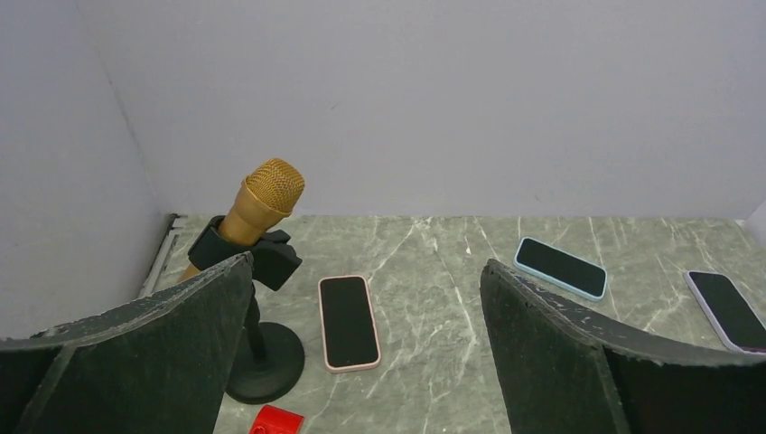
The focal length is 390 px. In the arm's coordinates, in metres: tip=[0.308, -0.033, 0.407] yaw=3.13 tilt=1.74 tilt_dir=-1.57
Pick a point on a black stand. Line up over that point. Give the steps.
Black stand: pixel (265, 361)
Spot straight below the gripper: below the picture
Gap right in the picture: about -0.116 m
Gap up in the picture: about 0.158 m
Picture right, in the arm's axes = (cos(yaw), sin(yaw)) = (cos(3.13), sin(3.13)) = (-1.000, 0.012)
Picture up, in the arm's axes = (-sin(yaw), cos(yaw)) = (-0.012, -1.000)
Move = gap right * picture right + gap up * picture up = -0.116 * (-1.000, 0.012) + 0.158 * (-0.012, -1.000) = (0.114, -0.159) m
New position = tip + move = (0.308, -0.033) + (0.114, -0.159) = (0.422, -0.192) m
Distance to move = sqrt(0.114^2 + (-0.159)^2) = 0.196 m
Lined up before the move (within 0.02 m)? 0.196 >= 0.02, so no
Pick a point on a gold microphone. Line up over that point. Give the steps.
Gold microphone: pixel (258, 204)
Spot straight below the gripper: below the picture
Gap right in the picture: about -0.089 m
Gap up in the picture: about 0.149 m
Picture right, in the arm's axes = (cos(yaw), sin(yaw)) = (cos(3.13), sin(3.13)) = (-1.000, 0.012)
Picture up, in the arm's axes = (-sin(yaw), cos(yaw)) = (-0.012, -1.000)
Move = gap right * picture right + gap up * picture up = -0.089 * (-1.000, 0.012) + 0.149 * (-0.012, -1.000) = (0.087, -0.150) m
New position = tip + move = (0.308, -0.033) + (0.087, -0.150) = (0.395, -0.183) m
Distance to move = sqrt(0.087^2 + (-0.150)^2) = 0.173 m
Lined up before the move (within 0.02 m)? 0.173 >= 0.02, so no
